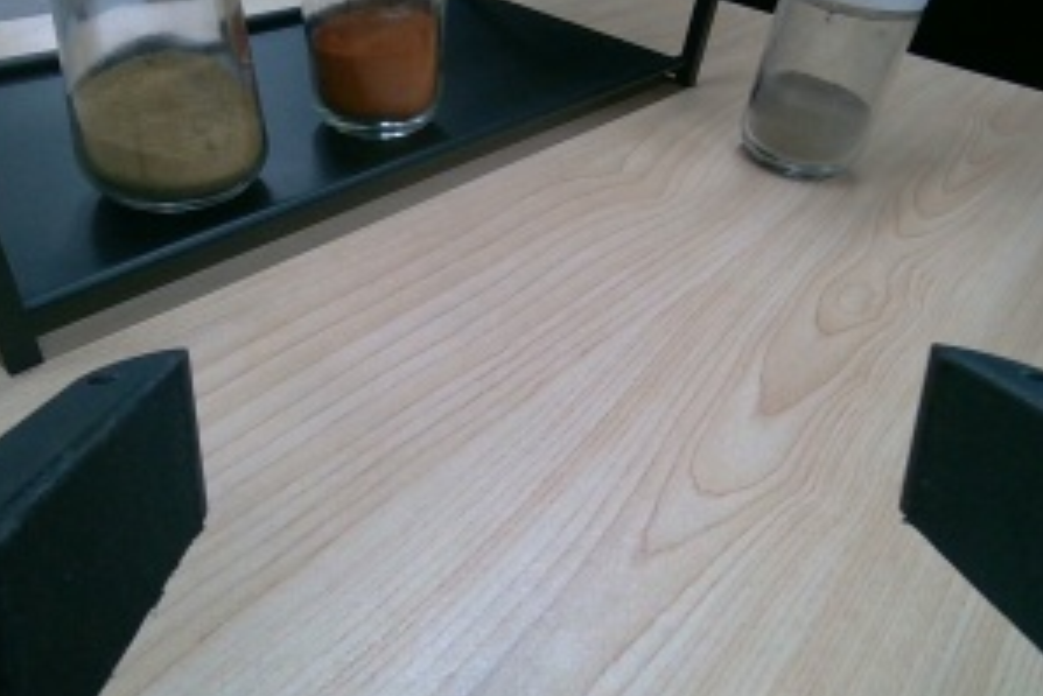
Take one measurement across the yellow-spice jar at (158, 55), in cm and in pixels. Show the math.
Physical size ~ 6.0 cm
Endpoints: (65, 71), (248, 40)
Size in pixels = sqrt((248 - 65)**2 + (71 - 40)**2) = 186 px
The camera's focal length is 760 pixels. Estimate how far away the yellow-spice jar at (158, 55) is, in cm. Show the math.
Depth = focal length * physical size / size in pixels = 760 * 6.0 / 186 = 24.5 cm
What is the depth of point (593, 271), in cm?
29.0
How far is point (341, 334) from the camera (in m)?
0.251
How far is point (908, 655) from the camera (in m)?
0.176
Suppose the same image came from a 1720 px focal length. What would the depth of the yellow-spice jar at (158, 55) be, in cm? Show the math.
Depth = focal length * physical size / size in pixels = 1720 * 6.0 / 186 = 55.5 cm
